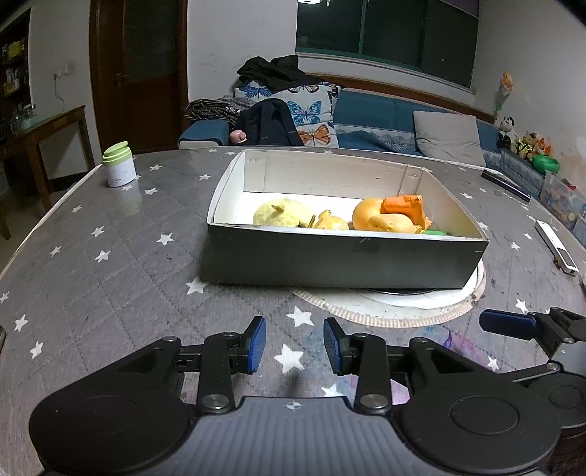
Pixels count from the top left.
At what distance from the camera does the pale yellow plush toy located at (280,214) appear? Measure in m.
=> About 0.258 m
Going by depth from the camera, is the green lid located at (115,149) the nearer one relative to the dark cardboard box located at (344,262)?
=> No
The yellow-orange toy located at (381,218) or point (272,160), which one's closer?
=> The yellow-orange toy located at (381,218)
